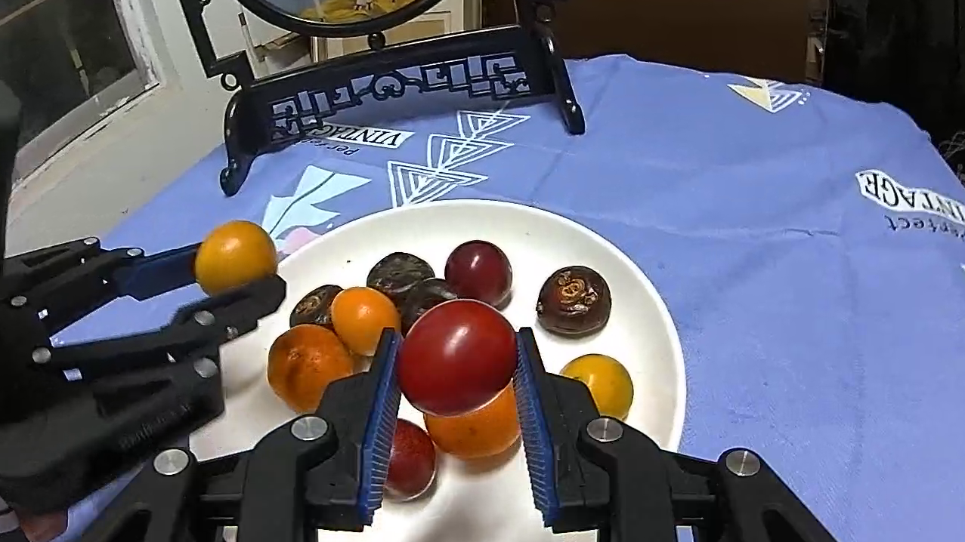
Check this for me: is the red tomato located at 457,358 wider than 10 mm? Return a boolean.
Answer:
True
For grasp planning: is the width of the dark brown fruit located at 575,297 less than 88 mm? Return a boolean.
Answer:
True
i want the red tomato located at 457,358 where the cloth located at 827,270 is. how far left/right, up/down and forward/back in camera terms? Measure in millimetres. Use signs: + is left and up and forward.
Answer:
[-247, +0, +134]
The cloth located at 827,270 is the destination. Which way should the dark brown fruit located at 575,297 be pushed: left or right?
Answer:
right
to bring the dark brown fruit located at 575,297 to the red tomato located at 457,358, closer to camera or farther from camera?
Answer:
closer
